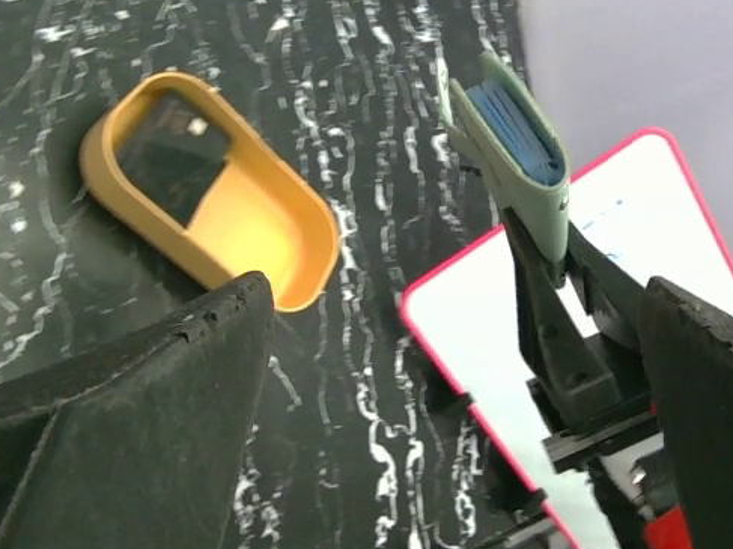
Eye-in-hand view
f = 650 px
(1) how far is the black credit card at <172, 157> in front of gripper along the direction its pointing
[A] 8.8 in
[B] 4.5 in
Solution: [A]
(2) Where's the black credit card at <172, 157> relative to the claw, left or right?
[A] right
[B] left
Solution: [B]
